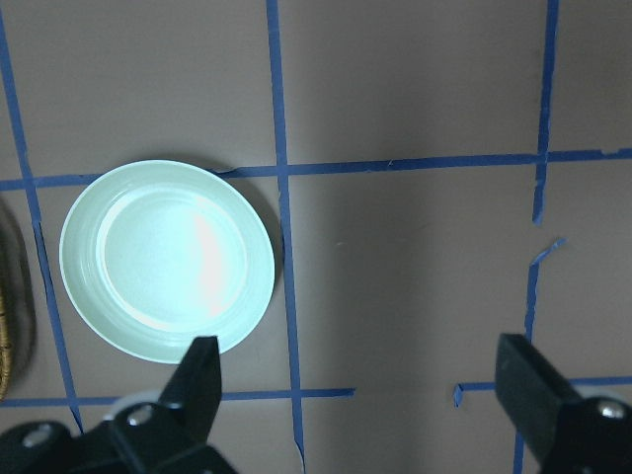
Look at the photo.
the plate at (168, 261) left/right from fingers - Left by 16.7 cm.
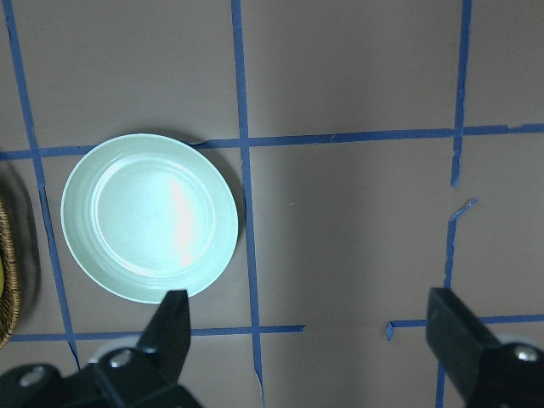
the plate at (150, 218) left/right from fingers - Left by 16.7 cm.
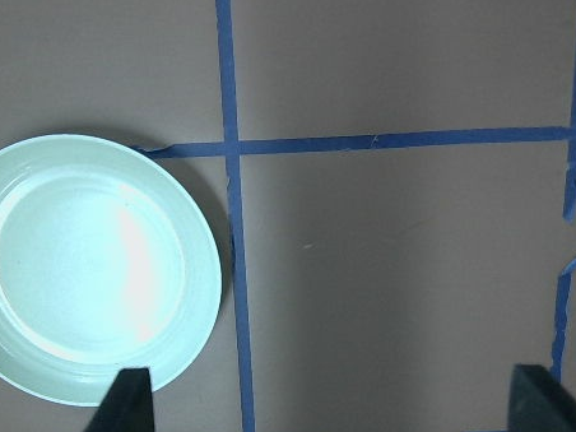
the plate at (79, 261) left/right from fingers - Left by 16.7 cm.
